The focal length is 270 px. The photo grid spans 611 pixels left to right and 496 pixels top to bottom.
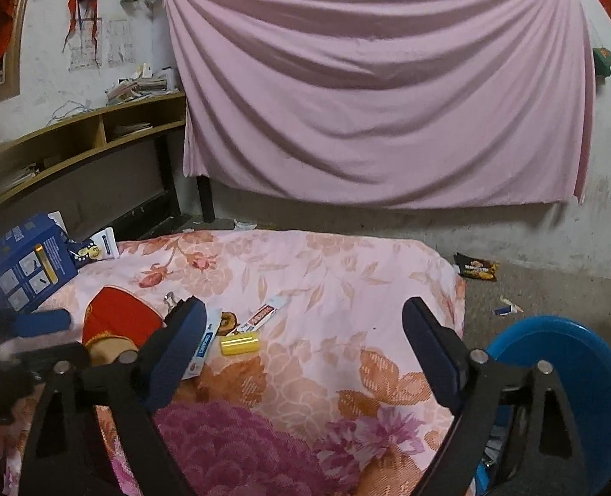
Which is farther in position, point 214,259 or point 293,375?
point 214,259

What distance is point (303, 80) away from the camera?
34.13 inches

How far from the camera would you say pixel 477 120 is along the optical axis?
0.721 m

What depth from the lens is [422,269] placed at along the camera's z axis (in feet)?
0.863

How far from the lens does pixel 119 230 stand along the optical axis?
3.686 ft

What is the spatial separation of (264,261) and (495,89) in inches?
39.13

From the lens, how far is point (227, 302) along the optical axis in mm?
247

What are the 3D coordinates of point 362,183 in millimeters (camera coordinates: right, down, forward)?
(218, -245, 969)

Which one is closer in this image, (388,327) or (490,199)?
(388,327)

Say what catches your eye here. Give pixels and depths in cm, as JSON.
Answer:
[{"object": "pink floral quilted bedcover", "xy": [348, 267], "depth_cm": 26.7}, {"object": "small white scrap", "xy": [508, 307], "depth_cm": 80.2}, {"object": "dark snack wrapper", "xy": [476, 267], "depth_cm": 100.4}]

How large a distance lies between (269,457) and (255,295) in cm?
16.3

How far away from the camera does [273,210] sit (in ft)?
4.223

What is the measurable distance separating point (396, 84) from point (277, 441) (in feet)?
3.316

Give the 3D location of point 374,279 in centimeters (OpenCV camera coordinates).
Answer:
(6.7, 3.1, 25.0)

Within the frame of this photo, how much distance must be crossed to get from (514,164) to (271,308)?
1015 millimetres

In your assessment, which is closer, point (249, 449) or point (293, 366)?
point (249, 449)

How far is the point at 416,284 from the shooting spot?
0.774 ft

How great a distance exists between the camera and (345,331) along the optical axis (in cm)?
20.4
